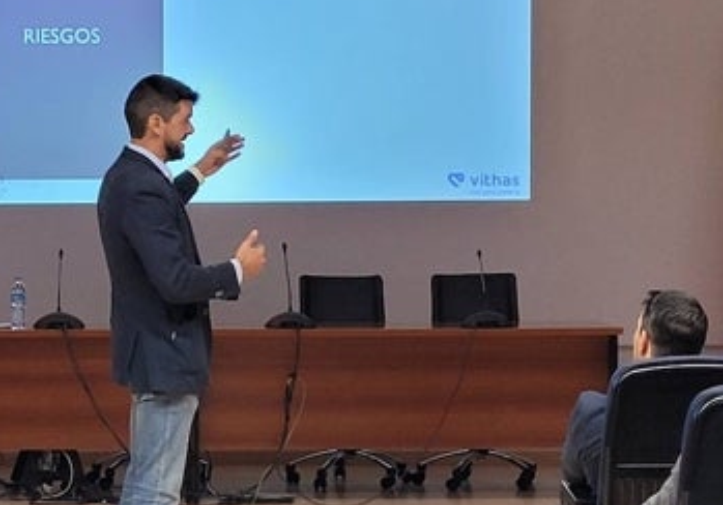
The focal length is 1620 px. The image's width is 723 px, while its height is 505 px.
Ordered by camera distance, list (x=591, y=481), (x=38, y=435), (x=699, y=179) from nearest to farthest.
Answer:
(x=591, y=481) < (x=38, y=435) < (x=699, y=179)

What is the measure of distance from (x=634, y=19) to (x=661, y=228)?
3.51ft

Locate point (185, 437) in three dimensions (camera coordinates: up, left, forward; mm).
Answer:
(-522, 495, 4544)

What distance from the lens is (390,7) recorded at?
8044mm

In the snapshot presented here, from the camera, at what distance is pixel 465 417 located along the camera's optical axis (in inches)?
288

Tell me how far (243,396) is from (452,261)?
5.06 feet

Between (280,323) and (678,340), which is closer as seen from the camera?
(678,340)

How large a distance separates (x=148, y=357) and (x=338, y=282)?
10.9ft

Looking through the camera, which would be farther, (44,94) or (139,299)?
(44,94)

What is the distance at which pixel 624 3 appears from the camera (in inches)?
328

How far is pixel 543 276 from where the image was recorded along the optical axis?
8.28m

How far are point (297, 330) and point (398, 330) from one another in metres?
0.45

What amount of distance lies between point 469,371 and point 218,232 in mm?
1613

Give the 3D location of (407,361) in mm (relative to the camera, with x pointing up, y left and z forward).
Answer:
(-487, -204, 7291)

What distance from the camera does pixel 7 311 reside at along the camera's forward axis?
26.7 ft

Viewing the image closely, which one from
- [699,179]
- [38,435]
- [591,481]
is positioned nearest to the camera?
[591,481]

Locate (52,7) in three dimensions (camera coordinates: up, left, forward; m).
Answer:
(1.21, 1.52, 7.95)

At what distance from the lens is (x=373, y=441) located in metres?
7.31

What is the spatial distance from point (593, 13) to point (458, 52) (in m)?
0.76

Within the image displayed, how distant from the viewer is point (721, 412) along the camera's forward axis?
297 cm

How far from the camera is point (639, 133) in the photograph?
836cm

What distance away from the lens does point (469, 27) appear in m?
8.10
